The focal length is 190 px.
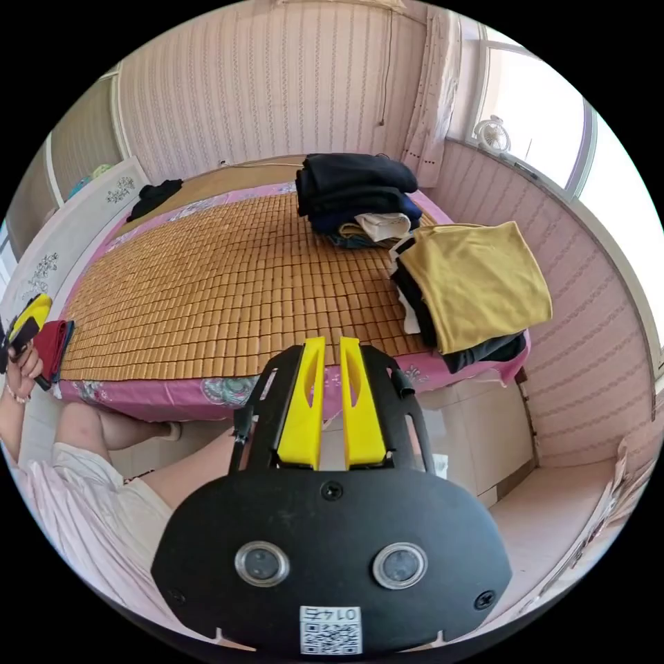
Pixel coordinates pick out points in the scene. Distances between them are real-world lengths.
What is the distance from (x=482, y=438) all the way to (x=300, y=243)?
1.117 meters

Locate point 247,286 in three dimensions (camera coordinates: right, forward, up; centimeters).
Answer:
(-18.7, 39.9, 11.7)

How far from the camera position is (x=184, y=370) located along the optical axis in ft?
0.988

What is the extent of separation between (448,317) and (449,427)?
0.756 meters

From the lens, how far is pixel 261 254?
1.501 ft

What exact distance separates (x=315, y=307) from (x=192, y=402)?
30.0cm

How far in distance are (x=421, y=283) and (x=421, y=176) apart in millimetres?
1591

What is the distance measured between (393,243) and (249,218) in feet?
1.616

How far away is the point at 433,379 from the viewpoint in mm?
361

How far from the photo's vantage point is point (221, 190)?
761 millimetres

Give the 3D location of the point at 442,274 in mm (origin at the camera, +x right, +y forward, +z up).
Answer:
(166, 256, 97)

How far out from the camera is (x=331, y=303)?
0.379m

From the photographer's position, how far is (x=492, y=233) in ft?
0.808

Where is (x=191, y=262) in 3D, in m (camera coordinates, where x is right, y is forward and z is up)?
(-0.414, 0.457, 0.226)

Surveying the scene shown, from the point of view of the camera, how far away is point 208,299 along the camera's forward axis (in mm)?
382

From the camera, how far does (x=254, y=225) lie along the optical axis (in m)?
0.537

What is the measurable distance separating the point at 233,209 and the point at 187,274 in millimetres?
379

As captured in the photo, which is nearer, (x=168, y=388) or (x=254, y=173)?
(x=168, y=388)

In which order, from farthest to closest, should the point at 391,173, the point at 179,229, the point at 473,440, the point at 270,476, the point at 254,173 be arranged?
1. the point at 254,173
2. the point at 473,440
3. the point at 179,229
4. the point at 391,173
5. the point at 270,476

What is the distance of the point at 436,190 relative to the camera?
47.45 inches

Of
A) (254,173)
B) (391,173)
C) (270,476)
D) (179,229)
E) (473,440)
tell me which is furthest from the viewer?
(254,173)
